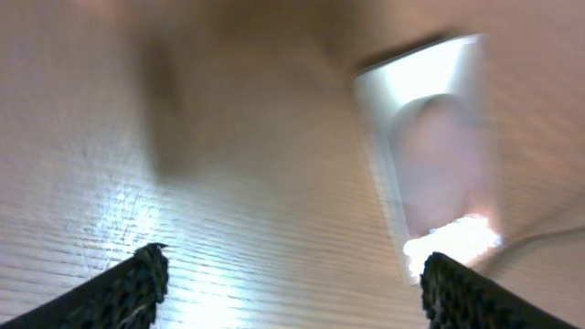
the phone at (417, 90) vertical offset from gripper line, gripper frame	up 3.4 cm
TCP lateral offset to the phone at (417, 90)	right 7.4 cm
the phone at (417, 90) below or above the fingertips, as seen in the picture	above
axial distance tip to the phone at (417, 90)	11.0 cm
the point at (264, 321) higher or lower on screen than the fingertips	lower
